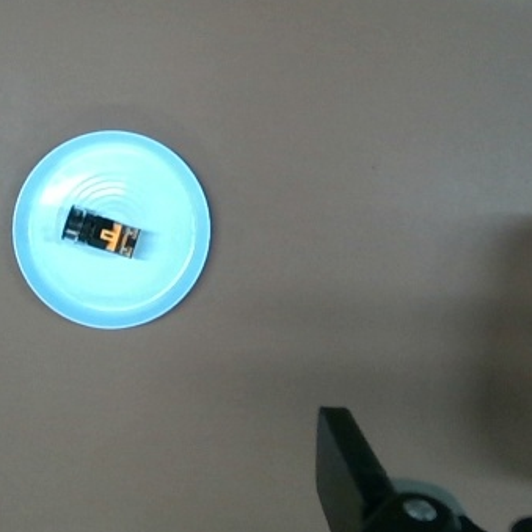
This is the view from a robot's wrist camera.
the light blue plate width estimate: 18.6 centimeters
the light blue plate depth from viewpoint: 58.6 centimeters
